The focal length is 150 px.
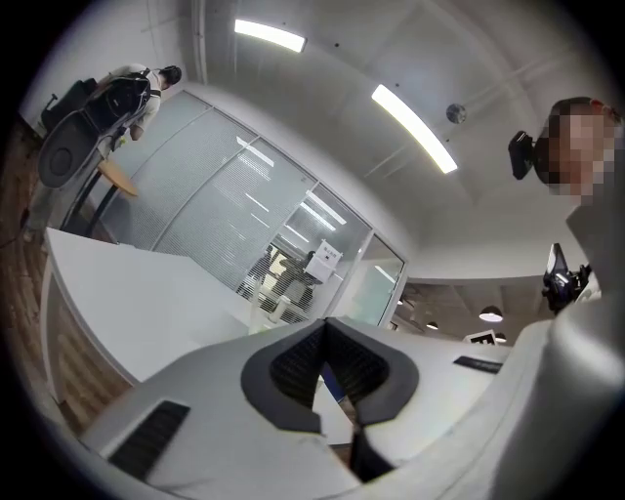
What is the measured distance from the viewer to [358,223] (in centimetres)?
209.9

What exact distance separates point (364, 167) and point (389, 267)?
174.4 centimetres

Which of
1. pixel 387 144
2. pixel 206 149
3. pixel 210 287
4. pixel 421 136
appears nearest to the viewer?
pixel 210 287

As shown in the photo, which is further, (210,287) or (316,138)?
(316,138)

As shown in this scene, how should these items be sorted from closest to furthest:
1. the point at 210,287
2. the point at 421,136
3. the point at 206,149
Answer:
the point at 210,287, the point at 421,136, the point at 206,149

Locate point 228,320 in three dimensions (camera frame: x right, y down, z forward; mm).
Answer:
(-406, 330, 547)

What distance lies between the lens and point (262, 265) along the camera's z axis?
1.56 meters

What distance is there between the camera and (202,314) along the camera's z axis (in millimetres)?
446

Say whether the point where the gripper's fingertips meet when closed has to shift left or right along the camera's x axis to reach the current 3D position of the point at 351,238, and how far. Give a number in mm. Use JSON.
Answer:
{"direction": "right", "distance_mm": 425}

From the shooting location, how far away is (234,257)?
1.46 metres

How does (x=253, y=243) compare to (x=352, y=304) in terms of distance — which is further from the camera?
(x=352, y=304)

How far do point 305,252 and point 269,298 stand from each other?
2.226ft

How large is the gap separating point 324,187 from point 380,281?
1.66 m

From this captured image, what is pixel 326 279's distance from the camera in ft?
5.93

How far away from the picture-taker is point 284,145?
1.81m

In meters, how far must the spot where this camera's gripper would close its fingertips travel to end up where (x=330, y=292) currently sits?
1.80

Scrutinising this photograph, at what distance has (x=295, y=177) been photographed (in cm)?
182.1

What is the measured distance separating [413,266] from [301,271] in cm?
209.0

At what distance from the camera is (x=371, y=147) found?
2179mm

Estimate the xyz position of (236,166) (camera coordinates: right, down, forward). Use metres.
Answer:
(-1.031, -0.993, 1.549)

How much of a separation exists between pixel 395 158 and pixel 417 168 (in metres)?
0.43

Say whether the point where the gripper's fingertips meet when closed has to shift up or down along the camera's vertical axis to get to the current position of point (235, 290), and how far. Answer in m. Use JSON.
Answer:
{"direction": "down", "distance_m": 0.423}

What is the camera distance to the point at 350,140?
7.275 ft

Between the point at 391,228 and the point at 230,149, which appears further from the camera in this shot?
the point at 391,228

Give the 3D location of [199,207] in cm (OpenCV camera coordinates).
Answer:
(-135.4, -43.9, 135.6)

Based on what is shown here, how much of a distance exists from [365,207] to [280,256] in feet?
4.82

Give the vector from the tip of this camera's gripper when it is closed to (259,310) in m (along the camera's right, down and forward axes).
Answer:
(-0.440, 0.401, 0.845)
